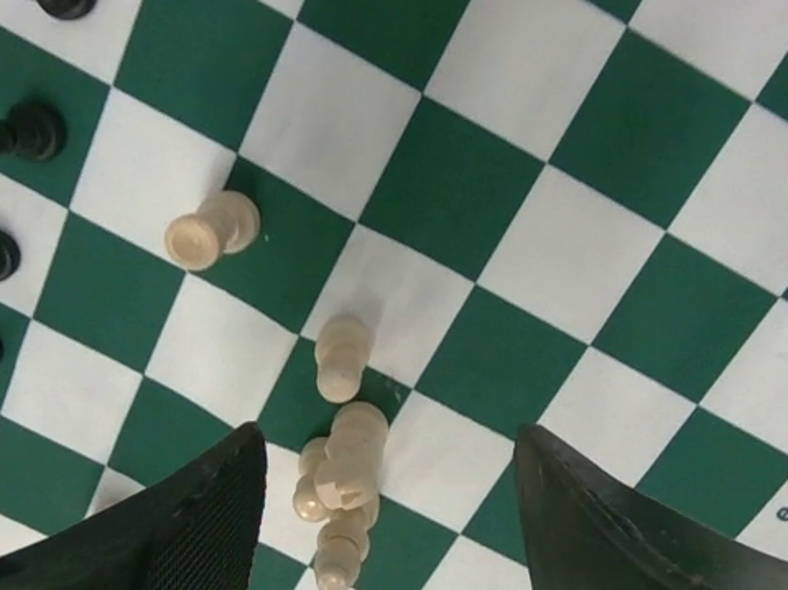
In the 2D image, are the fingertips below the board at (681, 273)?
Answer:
yes
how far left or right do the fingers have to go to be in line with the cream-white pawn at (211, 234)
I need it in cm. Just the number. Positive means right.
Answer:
-4.2
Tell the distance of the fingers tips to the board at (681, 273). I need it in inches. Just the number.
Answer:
3.8
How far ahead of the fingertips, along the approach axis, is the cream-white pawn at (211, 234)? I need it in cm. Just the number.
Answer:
4.6
